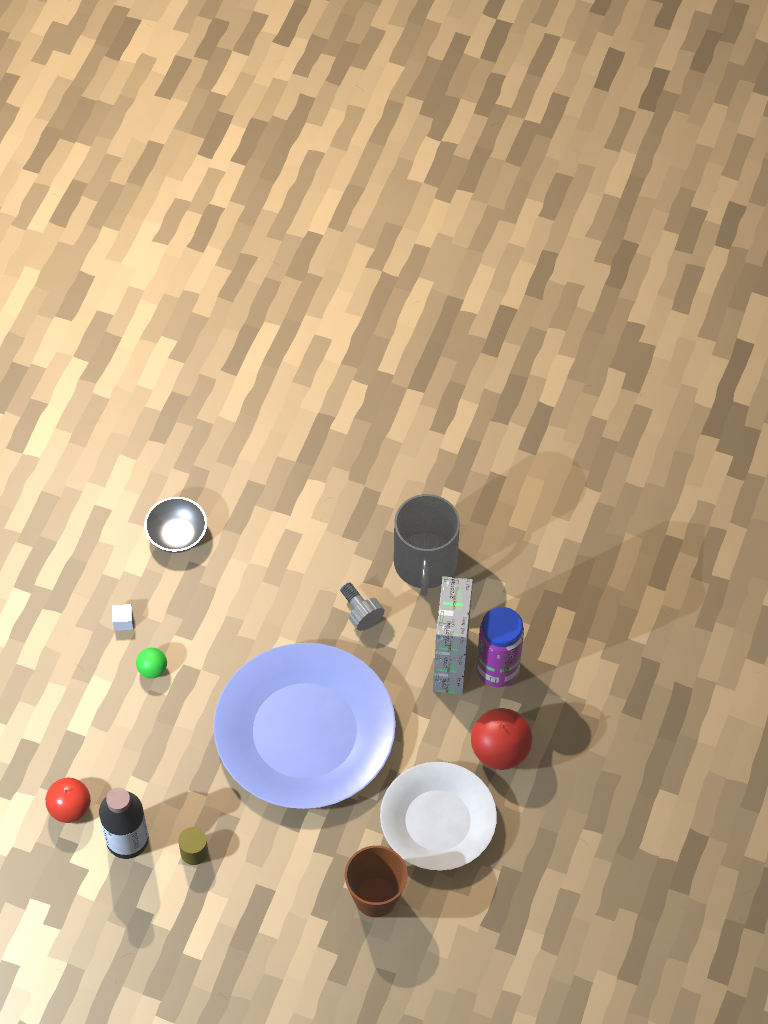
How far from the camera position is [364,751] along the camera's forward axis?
324.6 centimetres

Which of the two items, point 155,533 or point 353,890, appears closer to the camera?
point 353,890

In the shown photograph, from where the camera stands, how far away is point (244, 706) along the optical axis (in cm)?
327.7

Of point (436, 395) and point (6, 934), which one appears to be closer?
point (6, 934)

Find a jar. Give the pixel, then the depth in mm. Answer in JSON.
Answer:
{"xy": [500, 647], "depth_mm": 3200}

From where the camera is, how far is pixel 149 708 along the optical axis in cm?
328.6

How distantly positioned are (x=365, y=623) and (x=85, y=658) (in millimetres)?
392

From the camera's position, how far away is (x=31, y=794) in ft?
10.570

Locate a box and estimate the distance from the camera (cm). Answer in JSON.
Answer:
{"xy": [452, 634], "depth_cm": 315.0}

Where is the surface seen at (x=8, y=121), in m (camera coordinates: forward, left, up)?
(3.792, 0.596, 0.619)

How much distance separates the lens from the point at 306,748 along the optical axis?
3.253 metres

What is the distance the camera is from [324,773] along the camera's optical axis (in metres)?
3.235

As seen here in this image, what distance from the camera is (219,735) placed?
3.242 metres

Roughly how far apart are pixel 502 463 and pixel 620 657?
13.82 inches

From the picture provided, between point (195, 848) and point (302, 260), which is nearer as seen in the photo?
point (195, 848)

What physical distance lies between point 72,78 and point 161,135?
18.7 cm

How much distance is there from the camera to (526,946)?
3.120 meters

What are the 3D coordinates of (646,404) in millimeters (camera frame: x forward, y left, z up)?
(3536, -388, 159)

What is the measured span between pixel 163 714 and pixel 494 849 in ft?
1.611
